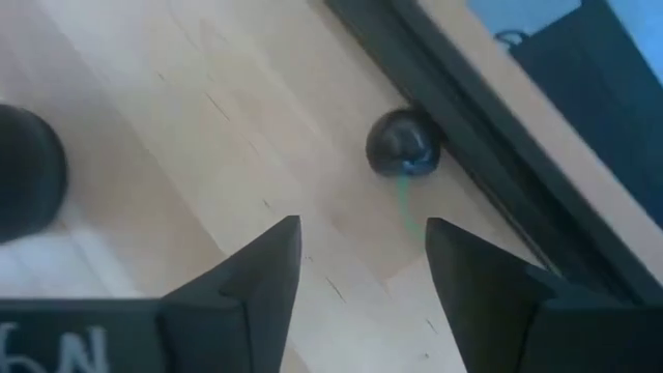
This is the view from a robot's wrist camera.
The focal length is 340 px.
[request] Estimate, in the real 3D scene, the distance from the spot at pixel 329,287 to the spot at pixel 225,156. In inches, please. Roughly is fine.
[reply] 3 inches
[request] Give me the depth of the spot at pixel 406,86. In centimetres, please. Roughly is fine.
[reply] 11 centimetres
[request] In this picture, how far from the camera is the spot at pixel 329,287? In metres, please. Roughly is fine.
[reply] 0.13 metres
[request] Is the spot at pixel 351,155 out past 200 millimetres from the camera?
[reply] no
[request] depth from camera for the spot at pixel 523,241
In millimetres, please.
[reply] 115 millimetres
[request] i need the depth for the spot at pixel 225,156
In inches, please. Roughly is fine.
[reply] 5 inches
